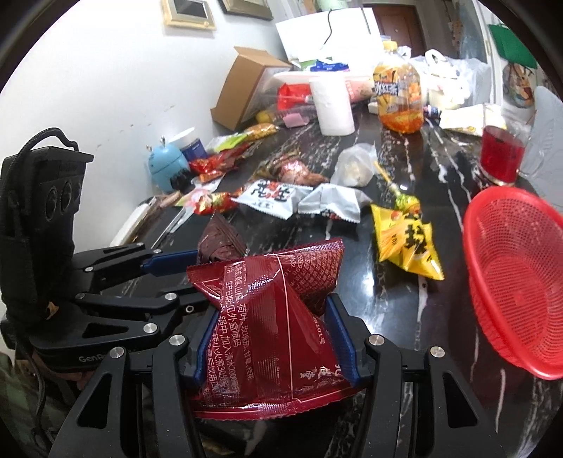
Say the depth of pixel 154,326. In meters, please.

0.083 m

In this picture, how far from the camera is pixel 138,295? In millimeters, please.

249 mm

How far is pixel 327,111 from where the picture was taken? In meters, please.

0.378 m

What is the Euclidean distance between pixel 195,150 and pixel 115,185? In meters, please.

0.207 m

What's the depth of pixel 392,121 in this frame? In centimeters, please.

35.1 cm

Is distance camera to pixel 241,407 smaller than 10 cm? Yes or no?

yes

